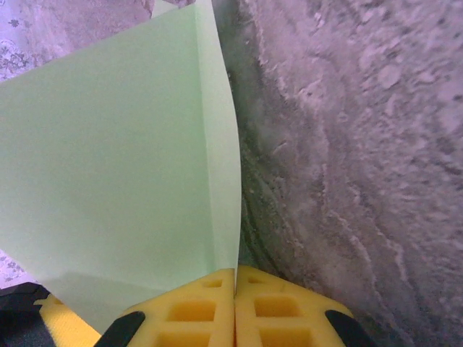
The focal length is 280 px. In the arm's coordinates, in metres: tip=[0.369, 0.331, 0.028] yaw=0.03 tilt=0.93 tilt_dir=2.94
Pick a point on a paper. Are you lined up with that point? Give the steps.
Paper: at (121, 181)
Going straight down, the gripper lands at: (256, 270)
Gap right in the picture: about -0.022 m
Gap up in the picture: about 0.035 m
Picture right, in the arm's axes = (cos(yaw), sin(yaw)) = (cos(0.03), sin(0.03)) = (1.000, 0.030)
Picture up, in the arm's axes = (-sin(yaw), cos(yaw)) = (-0.030, 1.000)
Move = gap right * picture right + gap up * picture up = -0.022 * (1.000, 0.030) + 0.035 * (-0.030, 1.000) = (-0.023, 0.034) m
Goal = tip + move = (0.369, 0.331) + (-0.023, 0.034) = (0.346, 0.365) m
Length of the move = sqrt((-0.023)^2 + 0.034^2) = 0.041 m
Lined up (within 0.02 m)? 0.041 >= 0.02, so no
